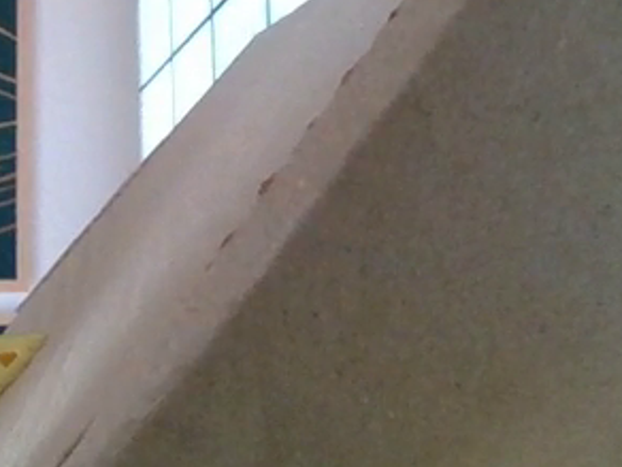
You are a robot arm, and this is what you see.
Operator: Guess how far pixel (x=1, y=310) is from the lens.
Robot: 76.2 centimeters
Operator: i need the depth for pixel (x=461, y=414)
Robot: 7.4 centimeters
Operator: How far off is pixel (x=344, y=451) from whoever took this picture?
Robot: 7.2 centimeters
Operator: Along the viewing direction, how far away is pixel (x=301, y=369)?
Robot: 6.9 centimeters
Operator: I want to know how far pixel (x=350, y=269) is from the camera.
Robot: 6.8 centimeters
